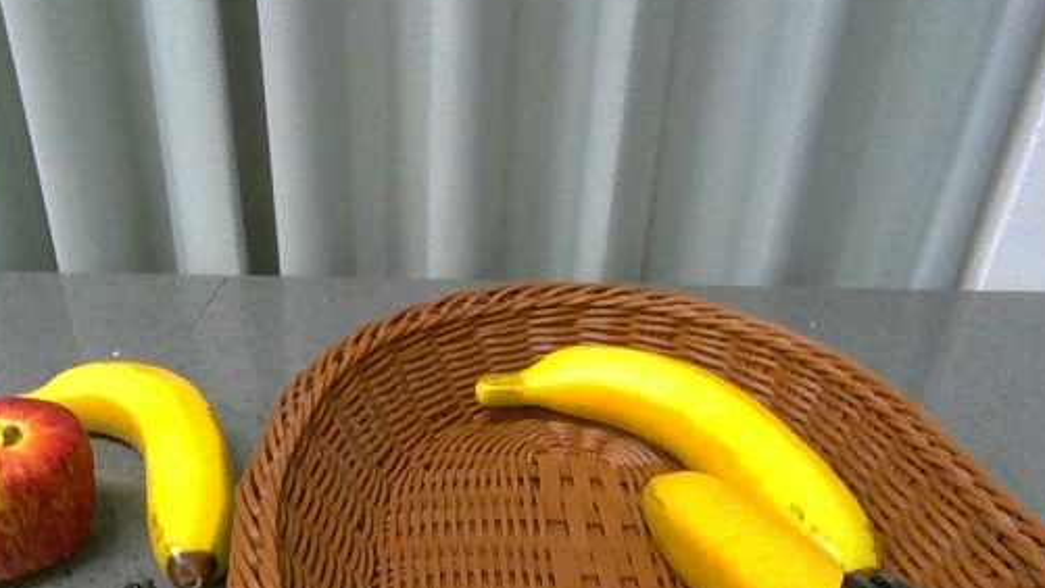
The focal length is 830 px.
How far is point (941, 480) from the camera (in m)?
0.30
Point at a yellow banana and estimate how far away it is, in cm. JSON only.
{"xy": [672, 403], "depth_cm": 37.6}
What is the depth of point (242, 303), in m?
0.59
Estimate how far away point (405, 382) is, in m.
0.40
